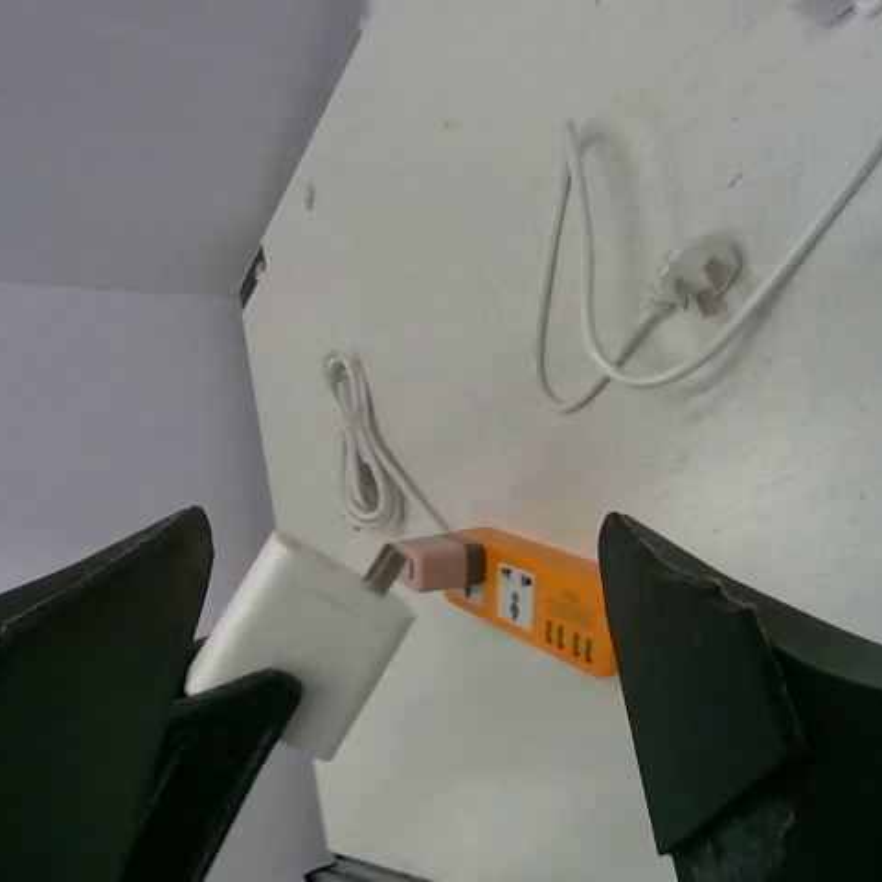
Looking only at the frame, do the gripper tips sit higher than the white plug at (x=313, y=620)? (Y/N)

Y.

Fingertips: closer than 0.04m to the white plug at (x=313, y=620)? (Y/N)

N.

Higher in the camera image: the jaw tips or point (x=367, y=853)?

The jaw tips.

